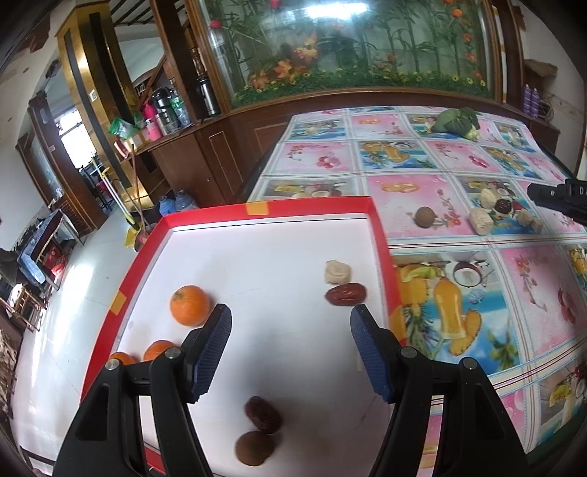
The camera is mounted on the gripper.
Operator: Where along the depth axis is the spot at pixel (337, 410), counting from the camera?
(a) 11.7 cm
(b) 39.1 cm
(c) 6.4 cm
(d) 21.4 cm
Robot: a
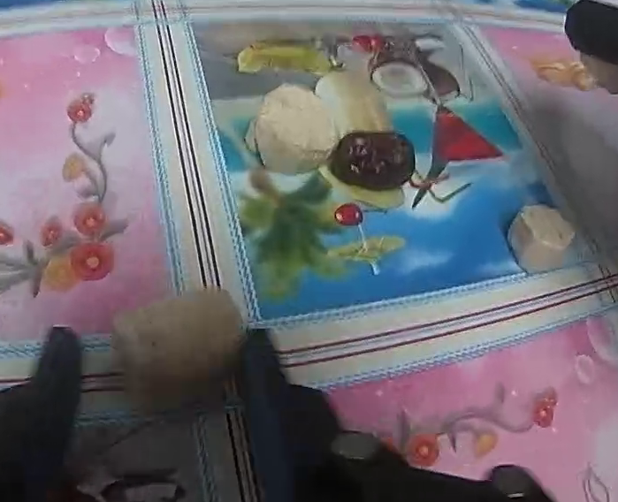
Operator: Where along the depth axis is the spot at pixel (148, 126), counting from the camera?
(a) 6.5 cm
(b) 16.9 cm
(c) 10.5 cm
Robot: b
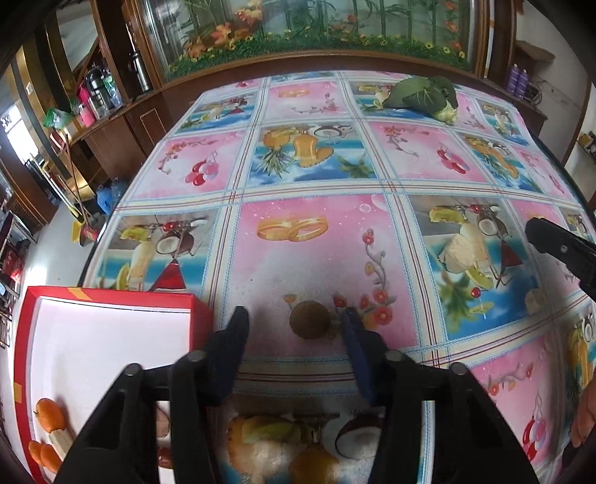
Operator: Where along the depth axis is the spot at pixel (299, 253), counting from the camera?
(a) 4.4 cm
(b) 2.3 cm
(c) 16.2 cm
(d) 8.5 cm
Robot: c
